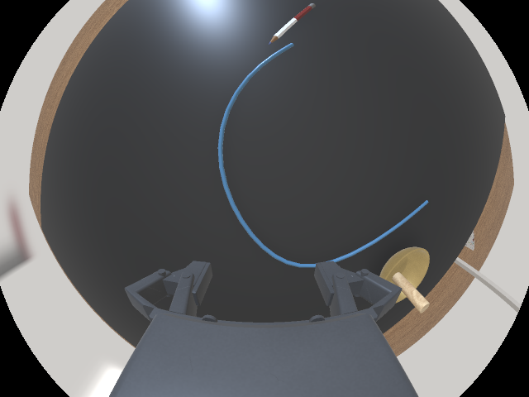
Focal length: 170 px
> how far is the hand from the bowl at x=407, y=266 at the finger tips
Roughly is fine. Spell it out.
eleven inches
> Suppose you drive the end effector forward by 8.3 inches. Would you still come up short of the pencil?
no
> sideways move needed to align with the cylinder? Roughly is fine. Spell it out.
nine inches to the right
